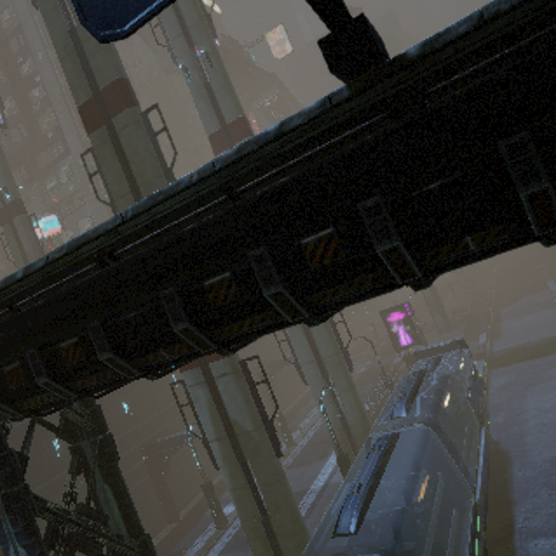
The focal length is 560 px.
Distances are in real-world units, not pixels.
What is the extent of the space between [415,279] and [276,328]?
1883 millimetres

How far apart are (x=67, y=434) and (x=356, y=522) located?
6.94 meters

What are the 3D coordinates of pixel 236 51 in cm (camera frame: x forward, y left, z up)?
(7203, 588, 2858)

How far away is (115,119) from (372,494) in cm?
1403

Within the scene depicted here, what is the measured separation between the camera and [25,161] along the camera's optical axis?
5719 cm

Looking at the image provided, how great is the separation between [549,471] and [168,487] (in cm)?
1980

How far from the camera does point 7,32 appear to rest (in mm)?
55913

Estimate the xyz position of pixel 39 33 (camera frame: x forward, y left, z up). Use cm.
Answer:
(5486, 2480, 2526)

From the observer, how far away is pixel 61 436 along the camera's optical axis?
1157cm

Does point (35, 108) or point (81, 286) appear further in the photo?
point (35, 108)

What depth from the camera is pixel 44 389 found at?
8.73 metres

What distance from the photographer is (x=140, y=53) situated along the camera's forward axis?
78365 mm

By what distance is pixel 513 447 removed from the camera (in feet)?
100

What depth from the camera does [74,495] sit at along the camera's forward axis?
1121 centimetres

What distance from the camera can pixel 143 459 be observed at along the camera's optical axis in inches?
1242

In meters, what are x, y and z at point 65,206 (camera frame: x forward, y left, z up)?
(57.27, 23.09, 7.73)

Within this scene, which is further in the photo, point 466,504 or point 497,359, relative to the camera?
point 497,359

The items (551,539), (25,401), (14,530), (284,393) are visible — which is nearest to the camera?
(25,401)

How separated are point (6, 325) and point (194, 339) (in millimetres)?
3092

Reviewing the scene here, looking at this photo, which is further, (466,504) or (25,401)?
(466,504)

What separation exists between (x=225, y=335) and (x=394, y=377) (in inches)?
1591

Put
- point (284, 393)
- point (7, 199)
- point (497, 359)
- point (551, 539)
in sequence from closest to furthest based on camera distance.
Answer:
point (551, 539) < point (7, 199) < point (497, 359) < point (284, 393)

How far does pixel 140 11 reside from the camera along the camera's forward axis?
4140 millimetres
